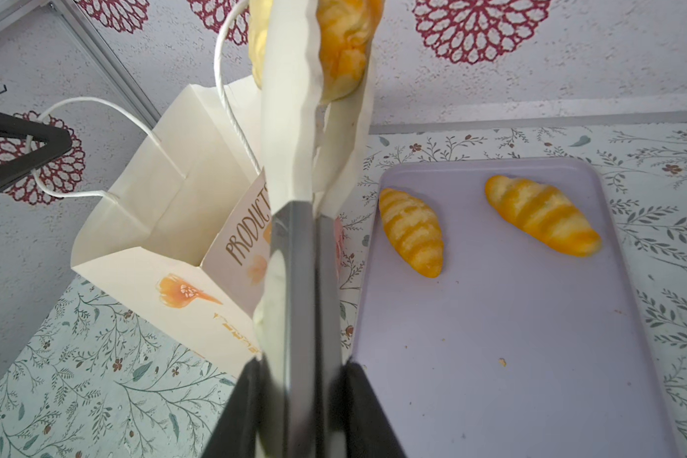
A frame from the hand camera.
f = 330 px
Q1. How wide is the striped croissant-shaped roll at [533, 206] where the fingers would close on it?
A1. 58 millimeters

Q2. Tell me the distance between the camera and the striped croissant-shaped roll at [533, 206].
A2. 384 millimeters

Q3. At what distance from the camera does the lilac tray appear?
A3. 295 millimeters

Q4. How far is the striped croissant-shaped roll at [533, 206] from the lilac tray at [550, 424]?
A4. 205 millimeters

